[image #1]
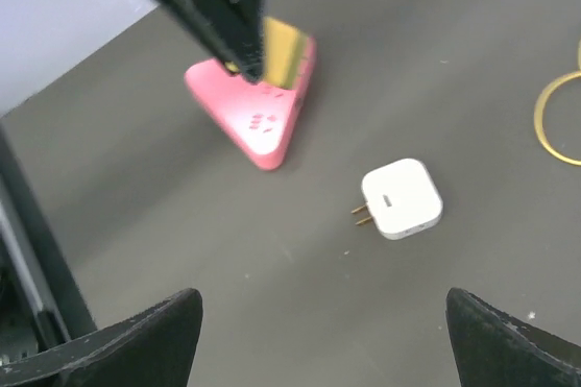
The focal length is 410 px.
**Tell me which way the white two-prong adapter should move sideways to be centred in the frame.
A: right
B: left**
B

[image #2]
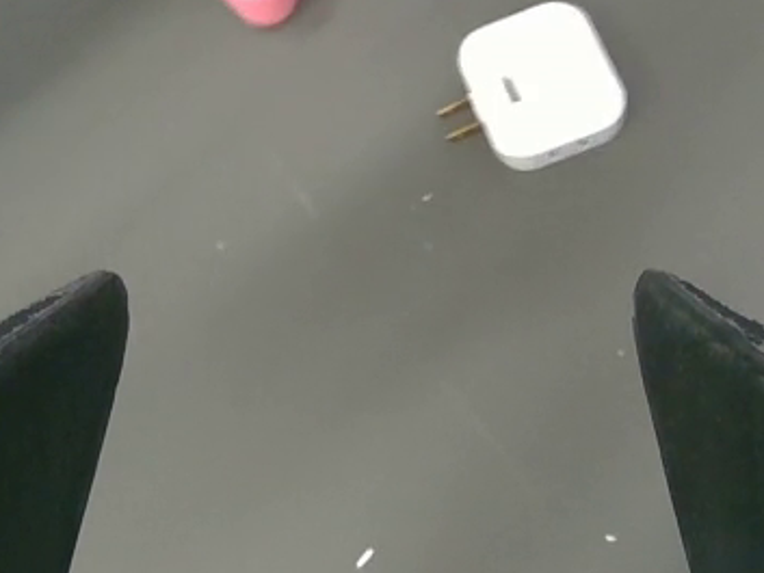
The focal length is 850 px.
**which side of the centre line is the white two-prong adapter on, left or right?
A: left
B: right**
B

